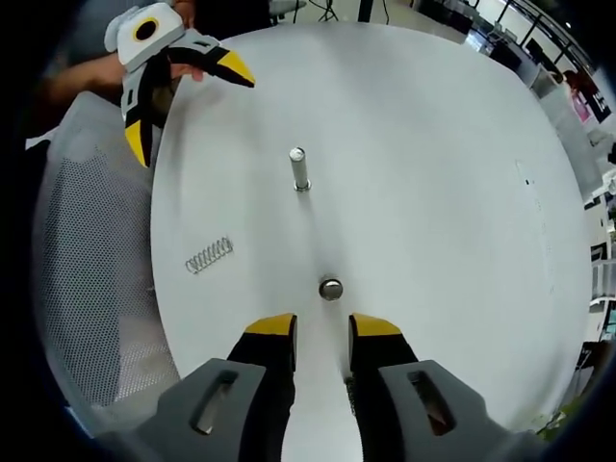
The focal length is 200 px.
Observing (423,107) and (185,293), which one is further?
(423,107)

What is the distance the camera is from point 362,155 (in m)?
0.20

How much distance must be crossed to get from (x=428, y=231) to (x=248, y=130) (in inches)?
9.01

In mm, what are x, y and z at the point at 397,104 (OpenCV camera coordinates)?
(110, -168, 225)

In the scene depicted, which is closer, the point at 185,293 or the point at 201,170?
the point at 185,293

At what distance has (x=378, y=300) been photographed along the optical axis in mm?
171

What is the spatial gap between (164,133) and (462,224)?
41.7 centimetres

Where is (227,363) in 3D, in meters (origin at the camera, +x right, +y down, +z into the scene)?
(-0.033, 0.051, 0.059)

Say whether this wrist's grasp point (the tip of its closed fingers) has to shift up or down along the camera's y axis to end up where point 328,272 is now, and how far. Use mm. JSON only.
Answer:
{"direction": "up", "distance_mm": 22}

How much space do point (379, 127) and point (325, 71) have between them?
0.431 ft

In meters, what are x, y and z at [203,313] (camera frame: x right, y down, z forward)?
(-0.110, 0.084, 0.166)

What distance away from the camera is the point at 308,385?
0.15 meters

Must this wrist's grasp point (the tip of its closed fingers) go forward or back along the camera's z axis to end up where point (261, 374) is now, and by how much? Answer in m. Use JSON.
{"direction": "back", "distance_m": 0.070}

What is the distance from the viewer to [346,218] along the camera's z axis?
0.19m

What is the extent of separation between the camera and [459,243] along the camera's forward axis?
18.3 cm

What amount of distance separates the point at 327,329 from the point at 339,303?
1.03 inches

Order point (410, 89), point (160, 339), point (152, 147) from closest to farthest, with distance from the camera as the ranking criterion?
1. point (160, 339)
2. point (152, 147)
3. point (410, 89)

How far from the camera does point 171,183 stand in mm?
198

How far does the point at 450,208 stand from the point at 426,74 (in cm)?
26.9

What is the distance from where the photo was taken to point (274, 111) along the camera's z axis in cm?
21.9

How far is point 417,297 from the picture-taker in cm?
17.1

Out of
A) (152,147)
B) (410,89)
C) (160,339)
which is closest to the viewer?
(160,339)

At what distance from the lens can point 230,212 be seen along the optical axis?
0.19m

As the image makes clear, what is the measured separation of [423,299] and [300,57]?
0.39m

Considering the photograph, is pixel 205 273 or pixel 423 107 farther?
pixel 423 107

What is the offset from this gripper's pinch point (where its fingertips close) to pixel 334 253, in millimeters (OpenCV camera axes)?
(13, -39, 55)

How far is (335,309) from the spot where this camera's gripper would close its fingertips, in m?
0.05
